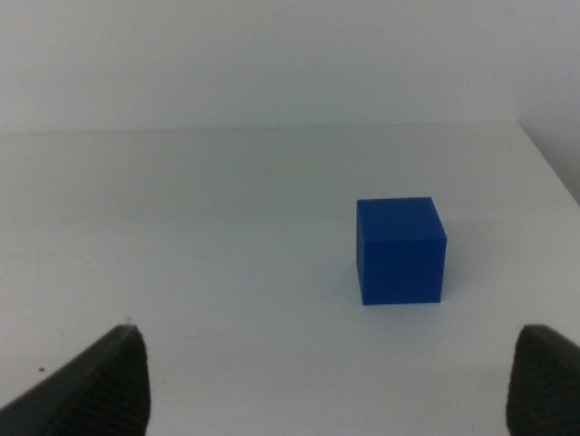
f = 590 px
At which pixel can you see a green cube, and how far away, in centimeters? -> Green cube not visible.
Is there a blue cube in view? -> Yes.
